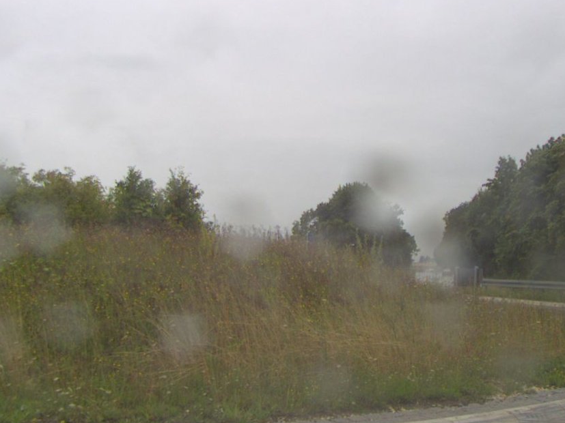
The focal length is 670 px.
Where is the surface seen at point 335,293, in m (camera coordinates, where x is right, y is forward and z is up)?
(0.82, 10.74, -1.26)

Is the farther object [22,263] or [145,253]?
[145,253]

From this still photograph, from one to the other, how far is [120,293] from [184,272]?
1.83 metres

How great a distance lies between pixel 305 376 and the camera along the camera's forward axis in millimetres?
6534

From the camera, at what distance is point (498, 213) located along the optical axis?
215 ft

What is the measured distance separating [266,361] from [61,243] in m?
4.58

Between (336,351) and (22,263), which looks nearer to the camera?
(336,351)

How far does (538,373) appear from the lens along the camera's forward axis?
25.2 feet

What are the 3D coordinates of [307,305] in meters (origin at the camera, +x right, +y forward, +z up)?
(0.35, 9.39, -1.26)

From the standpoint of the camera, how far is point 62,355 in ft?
21.8

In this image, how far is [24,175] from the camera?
15.9 metres

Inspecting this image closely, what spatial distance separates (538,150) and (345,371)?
2180 inches

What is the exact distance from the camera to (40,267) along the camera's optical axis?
29.2ft

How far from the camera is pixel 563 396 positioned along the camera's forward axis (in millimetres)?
6611

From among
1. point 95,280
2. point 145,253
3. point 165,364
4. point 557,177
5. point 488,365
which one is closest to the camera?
point 165,364

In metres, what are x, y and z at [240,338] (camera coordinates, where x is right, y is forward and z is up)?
(-0.49, 7.68, -1.41)

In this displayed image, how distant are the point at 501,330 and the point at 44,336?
21.4 ft

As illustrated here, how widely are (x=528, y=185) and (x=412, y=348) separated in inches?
1967

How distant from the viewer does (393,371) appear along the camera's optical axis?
661 centimetres

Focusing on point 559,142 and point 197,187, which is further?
point 559,142

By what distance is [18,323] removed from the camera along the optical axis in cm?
718

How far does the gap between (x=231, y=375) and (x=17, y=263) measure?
397cm

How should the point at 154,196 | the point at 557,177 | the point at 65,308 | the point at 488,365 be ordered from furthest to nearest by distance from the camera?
the point at 557,177 > the point at 154,196 > the point at 65,308 > the point at 488,365
